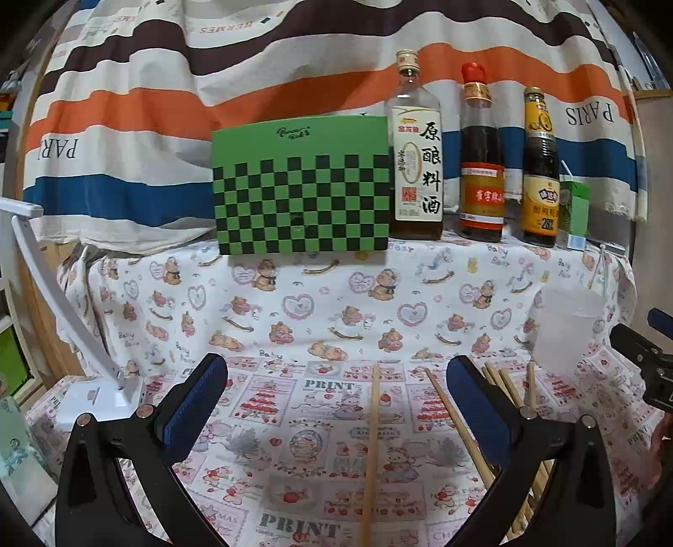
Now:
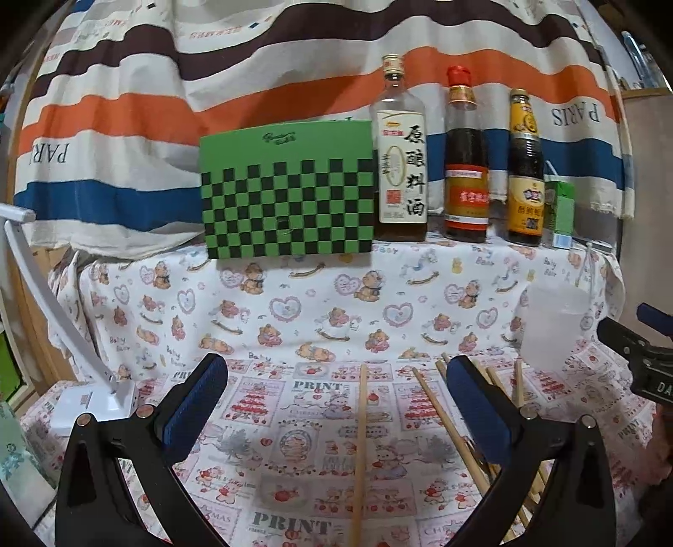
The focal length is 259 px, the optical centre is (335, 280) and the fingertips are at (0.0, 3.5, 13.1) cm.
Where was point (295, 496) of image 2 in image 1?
[304, 497]
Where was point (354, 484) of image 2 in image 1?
[364, 486]
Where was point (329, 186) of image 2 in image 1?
[345, 182]
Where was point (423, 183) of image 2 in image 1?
[439, 181]
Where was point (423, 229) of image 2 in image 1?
[439, 228]
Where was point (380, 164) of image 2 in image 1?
[396, 160]
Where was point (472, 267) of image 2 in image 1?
[487, 267]
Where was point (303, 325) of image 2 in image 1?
[315, 323]
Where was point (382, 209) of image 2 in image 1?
[398, 206]
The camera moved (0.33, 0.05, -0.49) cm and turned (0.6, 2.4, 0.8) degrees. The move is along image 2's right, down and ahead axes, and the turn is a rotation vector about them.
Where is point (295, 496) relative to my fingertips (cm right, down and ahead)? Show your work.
In image 1: (304, 497)
Lens distortion: too large to triangulate
Estimated depth ≈ 13.9 cm
Right of the camera ≈ -2.9 cm
Down from the camera ≈ 15.8 cm
From the fingertips = (right, down, depth) - fingertips = (-2.9, 15.8, 13.9) - (0.0, 3.5, 13.1) = (-2.9, 12.3, 0.8) cm
Between the fingers? no
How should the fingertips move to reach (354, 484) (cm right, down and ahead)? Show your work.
In image 1: (364, 486)
Lens distortion: too large to triangulate
Estimated depth ≈ 15.0 cm
Right of the camera ≈ 1.5 cm
Down from the camera ≈ 15.3 cm
From the fingertips = (right, down, depth) - fingertips = (1.5, 15.3, 15.0) - (0.0, 3.5, 13.1) = (1.5, 11.8, 1.9) cm
Between the fingers? no
